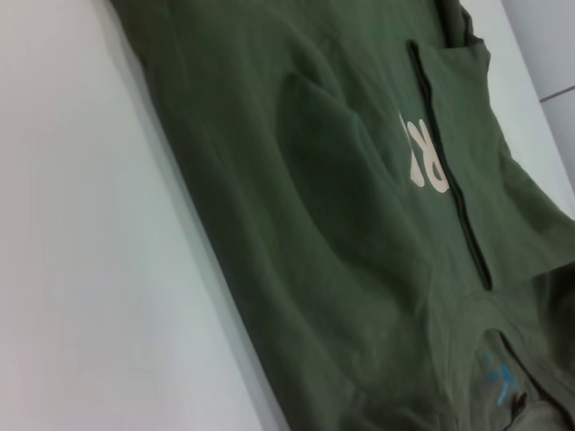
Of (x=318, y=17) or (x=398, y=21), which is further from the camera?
(x=398, y=21)

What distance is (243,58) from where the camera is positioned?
0.645ft

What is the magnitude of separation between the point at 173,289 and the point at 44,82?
0.07 m

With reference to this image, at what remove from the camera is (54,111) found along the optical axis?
0.480 feet

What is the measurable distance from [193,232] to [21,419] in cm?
7.3

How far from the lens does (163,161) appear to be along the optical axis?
6.76 inches

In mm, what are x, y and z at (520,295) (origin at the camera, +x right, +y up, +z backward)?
(170, -59, -410)

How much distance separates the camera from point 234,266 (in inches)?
6.88

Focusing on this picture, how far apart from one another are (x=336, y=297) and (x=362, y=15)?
20.5 cm

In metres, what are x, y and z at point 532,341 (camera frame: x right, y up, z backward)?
(0.174, -0.090, -0.399)

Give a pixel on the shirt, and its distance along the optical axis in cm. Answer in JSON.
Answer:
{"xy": [360, 206], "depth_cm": 22.2}

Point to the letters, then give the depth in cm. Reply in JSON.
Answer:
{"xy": [427, 155], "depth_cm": 36.1}

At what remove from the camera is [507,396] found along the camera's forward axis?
1.053ft

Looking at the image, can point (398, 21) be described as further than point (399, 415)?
Yes

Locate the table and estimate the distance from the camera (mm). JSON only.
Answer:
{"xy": [88, 270], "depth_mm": 139}

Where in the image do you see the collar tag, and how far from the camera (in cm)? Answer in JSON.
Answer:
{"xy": [500, 383], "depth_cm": 32.1}

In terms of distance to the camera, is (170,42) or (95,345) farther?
(170,42)

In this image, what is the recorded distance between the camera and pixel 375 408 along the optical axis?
0.20 m

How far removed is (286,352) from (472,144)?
1.023 feet

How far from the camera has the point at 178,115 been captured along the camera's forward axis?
0.18 metres

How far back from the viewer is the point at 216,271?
175mm
